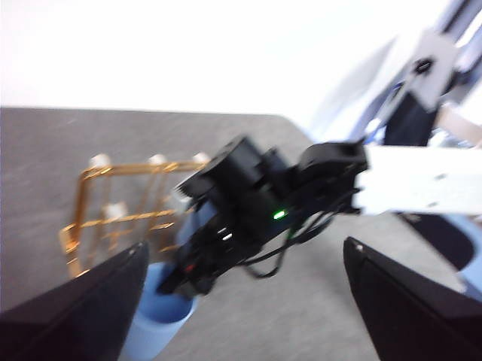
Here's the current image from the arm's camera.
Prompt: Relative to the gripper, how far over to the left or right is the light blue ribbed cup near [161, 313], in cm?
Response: 11.6 centimetres to the left

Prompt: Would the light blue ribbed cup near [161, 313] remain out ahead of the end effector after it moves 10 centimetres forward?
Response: yes

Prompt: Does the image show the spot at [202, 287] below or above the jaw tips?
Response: below

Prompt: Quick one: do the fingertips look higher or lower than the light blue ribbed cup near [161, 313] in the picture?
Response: higher

